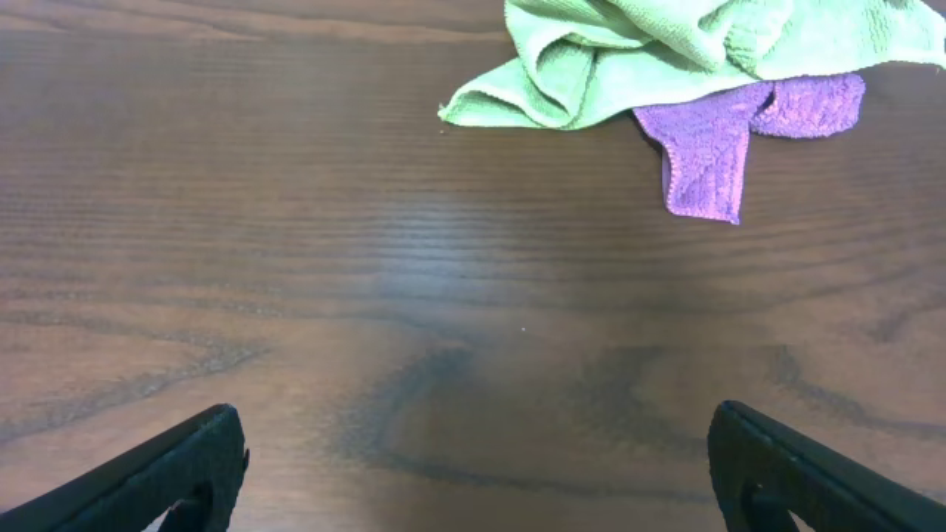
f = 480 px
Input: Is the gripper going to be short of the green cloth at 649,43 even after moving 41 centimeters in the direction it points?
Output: no
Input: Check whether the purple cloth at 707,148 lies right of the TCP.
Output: yes
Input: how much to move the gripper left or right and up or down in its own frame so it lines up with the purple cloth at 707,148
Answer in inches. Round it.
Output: The gripper should go 4 inches to the right and 1 inch up.
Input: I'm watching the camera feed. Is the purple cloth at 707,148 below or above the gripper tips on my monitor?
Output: In the photo, the purple cloth at 707,148 is above the gripper tips.
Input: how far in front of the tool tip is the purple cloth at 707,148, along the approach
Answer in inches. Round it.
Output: That'd be 6 inches.
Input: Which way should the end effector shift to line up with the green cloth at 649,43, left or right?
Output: The answer is right.
